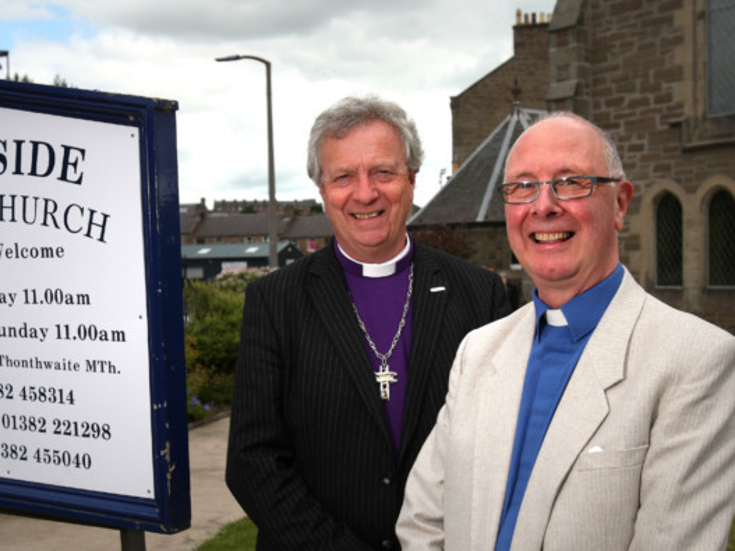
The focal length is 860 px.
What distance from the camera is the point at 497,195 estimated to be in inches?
1080

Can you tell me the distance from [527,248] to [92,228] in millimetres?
1334

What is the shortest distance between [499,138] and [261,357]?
93.1 ft

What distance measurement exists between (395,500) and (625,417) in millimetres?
913

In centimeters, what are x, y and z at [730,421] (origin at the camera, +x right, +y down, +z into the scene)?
(72, 29, 177)

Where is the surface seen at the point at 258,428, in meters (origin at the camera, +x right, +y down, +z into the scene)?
(-0.32, 0.45, 2.52)

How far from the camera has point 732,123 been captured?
49.4ft

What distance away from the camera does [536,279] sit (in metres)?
2.07

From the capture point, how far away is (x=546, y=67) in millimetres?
37460

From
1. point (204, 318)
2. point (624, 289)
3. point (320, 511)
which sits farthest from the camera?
point (204, 318)

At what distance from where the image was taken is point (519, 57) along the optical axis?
37359 millimetres

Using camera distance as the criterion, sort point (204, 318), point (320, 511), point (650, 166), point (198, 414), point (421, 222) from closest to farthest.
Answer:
point (320, 511), point (198, 414), point (204, 318), point (650, 166), point (421, 222)

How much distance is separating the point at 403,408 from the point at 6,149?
60.2 inches

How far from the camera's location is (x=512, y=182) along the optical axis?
206 cm

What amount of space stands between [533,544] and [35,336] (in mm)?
1705

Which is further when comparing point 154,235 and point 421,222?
point 421,222

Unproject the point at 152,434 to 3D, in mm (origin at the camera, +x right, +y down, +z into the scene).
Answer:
(-642, 475, 2525)

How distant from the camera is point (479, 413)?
206cm

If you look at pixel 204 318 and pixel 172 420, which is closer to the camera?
pixel 172 420

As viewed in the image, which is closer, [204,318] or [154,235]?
[154,235]

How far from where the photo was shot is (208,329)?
1246 centimetres

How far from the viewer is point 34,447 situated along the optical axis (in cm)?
273

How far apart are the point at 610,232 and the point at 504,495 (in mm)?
652
